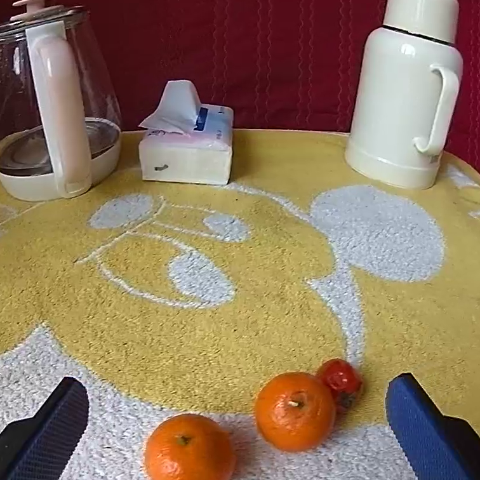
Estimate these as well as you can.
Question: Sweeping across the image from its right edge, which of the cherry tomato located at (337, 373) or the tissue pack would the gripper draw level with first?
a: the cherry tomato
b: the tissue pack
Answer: a

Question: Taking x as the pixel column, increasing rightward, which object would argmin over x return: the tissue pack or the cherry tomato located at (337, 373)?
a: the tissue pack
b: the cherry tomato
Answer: a

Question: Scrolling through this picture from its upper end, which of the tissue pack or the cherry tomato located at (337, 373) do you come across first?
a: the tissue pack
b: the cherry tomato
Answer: a

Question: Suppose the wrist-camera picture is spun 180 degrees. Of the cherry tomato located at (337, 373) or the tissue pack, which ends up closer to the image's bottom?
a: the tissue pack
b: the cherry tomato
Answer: a

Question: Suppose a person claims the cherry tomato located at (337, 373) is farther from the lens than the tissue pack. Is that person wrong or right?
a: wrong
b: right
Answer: a

